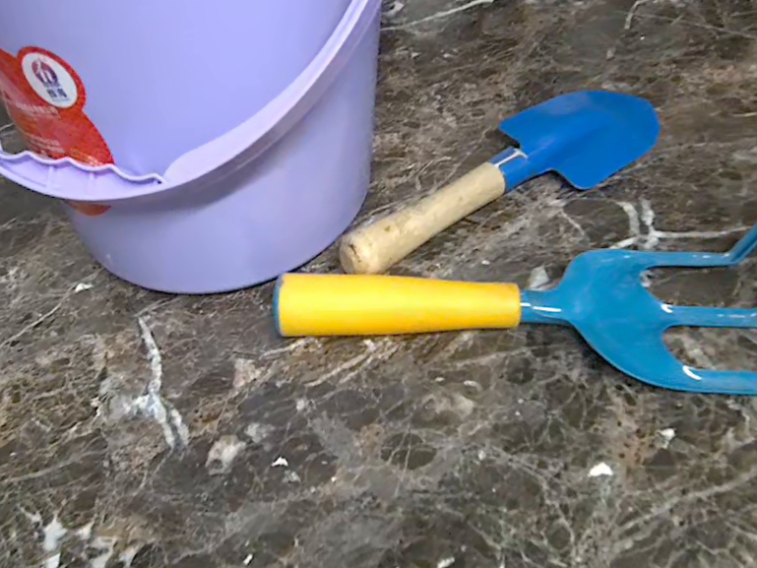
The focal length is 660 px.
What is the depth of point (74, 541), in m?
0.237
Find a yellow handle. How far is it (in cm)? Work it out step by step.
Position in the image: (326, 304)
Edge pixels: (274, 305), (520, 305)
Span in the image = 520 - 274 = 246 px
Actual span ≈ 10.1 cm
Distance = focal length * actual span / span in the image = 660 * 10.1 / 246 = 27.1 cm
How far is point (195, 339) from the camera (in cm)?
29.6
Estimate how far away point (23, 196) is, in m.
0.386
